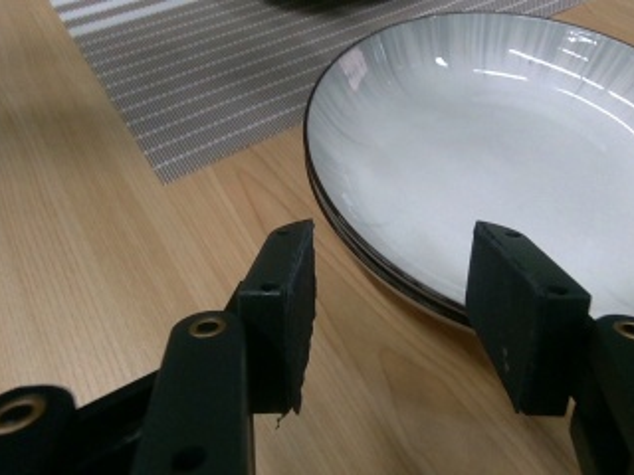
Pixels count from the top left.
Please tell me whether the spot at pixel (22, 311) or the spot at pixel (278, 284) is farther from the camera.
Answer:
The spot at pixel (22, 311).
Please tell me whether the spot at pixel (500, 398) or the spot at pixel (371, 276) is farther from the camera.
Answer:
The spot at pixel (371, 276).
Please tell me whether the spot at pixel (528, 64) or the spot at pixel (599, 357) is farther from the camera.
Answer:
The spot at pixel (528, 64).
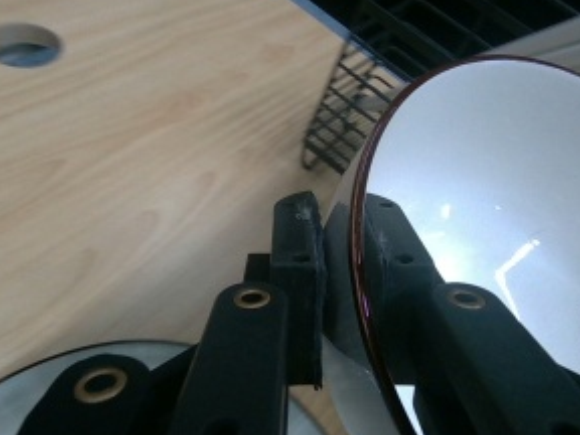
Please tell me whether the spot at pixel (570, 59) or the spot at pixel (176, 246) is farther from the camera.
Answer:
The spot at pixel (176, 246).
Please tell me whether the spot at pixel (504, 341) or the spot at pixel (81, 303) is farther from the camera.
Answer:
The spot at pixel (81, 303).
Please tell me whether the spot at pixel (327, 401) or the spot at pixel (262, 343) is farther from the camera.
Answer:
The spot at pixel (327, 401).
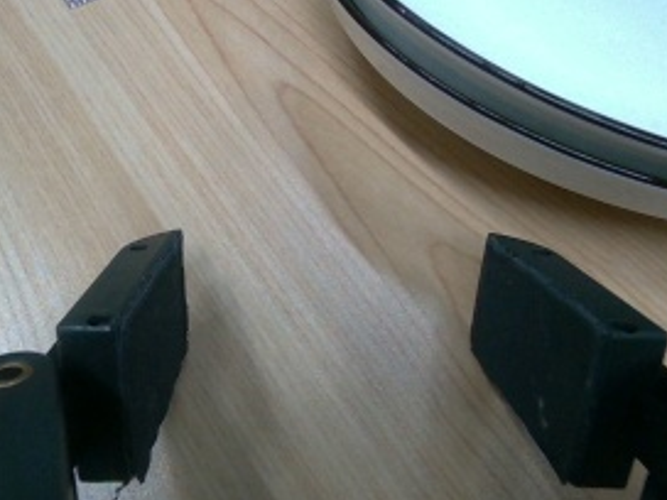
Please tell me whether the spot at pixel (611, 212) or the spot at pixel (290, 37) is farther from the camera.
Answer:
The spot at pixel (290, 37).
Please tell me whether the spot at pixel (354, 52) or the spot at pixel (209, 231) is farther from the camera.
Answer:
The spot at pixel (354, 52).
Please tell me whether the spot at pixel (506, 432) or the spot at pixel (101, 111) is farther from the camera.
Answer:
The spot at pixel (101, 111).
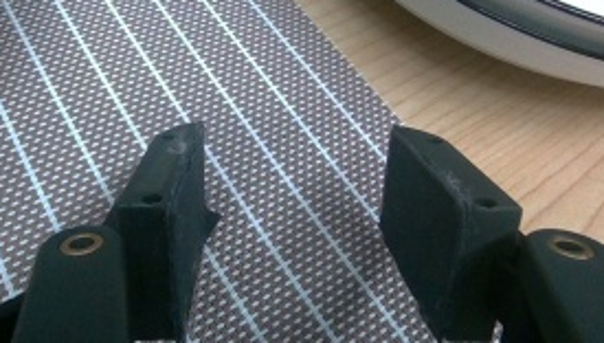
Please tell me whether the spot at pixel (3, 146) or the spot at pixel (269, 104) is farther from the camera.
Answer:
The spot at pixel (269, 104).
